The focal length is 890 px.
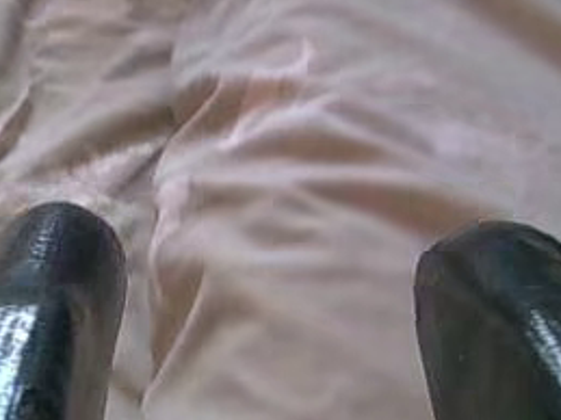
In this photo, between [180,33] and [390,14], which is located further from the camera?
[180,33]

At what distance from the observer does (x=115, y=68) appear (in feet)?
1.783

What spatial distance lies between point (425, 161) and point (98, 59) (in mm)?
270

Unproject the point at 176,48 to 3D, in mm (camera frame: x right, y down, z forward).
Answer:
(-64, -99, 535)

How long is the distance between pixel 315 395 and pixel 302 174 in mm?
105

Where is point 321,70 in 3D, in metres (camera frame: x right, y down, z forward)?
(0.019, -0.064, 0.405)

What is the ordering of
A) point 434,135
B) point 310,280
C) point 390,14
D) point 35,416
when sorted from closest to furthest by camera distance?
point 35,416 < point 310,280 < point 434,135 < point 390,14

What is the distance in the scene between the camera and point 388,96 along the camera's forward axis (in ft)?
1.282

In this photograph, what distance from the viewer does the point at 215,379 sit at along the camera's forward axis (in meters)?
0.304

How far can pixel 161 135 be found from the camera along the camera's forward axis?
1.633 feet

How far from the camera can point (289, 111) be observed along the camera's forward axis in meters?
0.383

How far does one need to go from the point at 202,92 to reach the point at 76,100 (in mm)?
115

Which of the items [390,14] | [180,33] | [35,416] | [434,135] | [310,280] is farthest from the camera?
[180,33]

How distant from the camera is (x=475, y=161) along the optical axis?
0.363 meters

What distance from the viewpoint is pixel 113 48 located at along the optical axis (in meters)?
0.557

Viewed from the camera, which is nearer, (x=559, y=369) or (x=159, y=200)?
(x=559, y=369)

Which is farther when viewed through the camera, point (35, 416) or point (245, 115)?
point (245, 115)

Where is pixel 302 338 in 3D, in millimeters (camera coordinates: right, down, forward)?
(7, 44, 297)

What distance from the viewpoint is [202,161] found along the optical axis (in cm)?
39.3

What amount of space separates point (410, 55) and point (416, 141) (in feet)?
0.214

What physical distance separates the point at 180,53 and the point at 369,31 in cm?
13.8

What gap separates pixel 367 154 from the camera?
35.5 centimetres

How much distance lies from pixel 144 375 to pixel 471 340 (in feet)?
1.014
